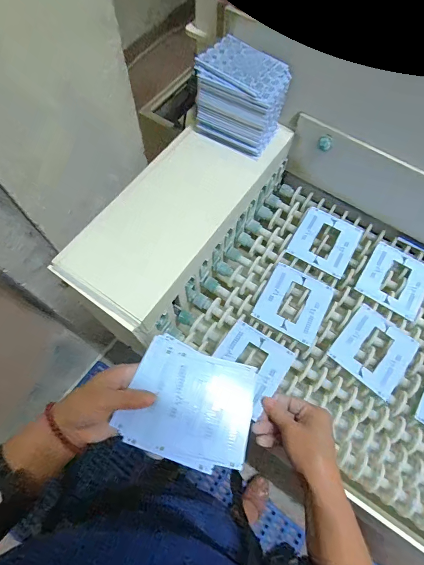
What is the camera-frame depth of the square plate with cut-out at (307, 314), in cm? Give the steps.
Edge pixels: (262, 290), (322, 320)
Real size across the view ~ 10.6 cm
Size in the image = sqrt((322 - 262)**2 + (320 - 290)**2) = 67 px
Focal length ~ 320 px
Distance from the camera = focal length * real size / size in the image = 320 * 10.6 / 67 = 50.6 cm
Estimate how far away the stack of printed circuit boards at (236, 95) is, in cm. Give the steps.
Edge pixels: (195, 58), (285, 101)
Real size across the view ~ 15.2 cm
Size in the image = sqrt((285 - 195)**2 + (101 - 58)**2) = 100 px
Distance from the camera = focal length * real size / size in the image = 320 * 15.2 / 100 = 48.6 cm
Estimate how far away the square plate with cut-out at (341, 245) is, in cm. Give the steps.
Edge pixels: (297, 228), (352, 256)
Real size across the view ~ 10.8 cm
Size in the image = sqrt((352 - 297)**2 + (256 - 228)**2) = 62 px
Distance from the camera = focal length * real size / size in the image = 320 * 10.8 / 62 = 55.7 cm
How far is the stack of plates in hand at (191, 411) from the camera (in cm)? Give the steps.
Edge pixels: (115, 411), (244, 461)
Real size across the view ~ 15.6 cm
Size in the image = sqrt((244 - 115)**2 + (461 - 411)**2) = 138 px
Distance from the camera = focal length * real size / size in the image = 320 * 15.6 / 138 = 36.2 cm
